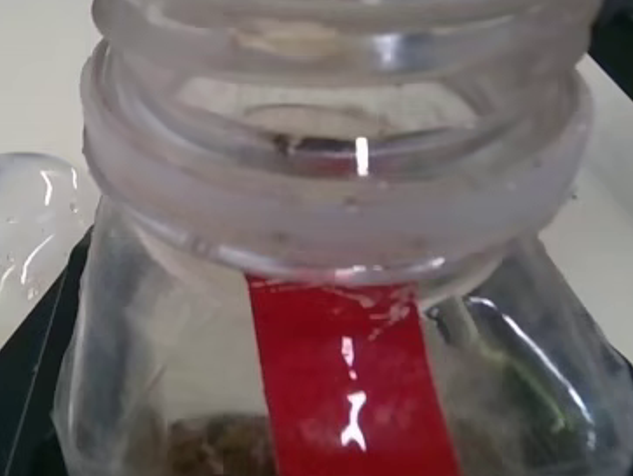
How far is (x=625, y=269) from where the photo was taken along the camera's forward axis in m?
0.276

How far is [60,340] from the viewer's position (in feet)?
0.233

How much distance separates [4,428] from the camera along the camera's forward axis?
62mm

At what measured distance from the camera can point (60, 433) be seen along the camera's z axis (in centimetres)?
6.5

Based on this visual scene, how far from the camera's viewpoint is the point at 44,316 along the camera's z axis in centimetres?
7.3
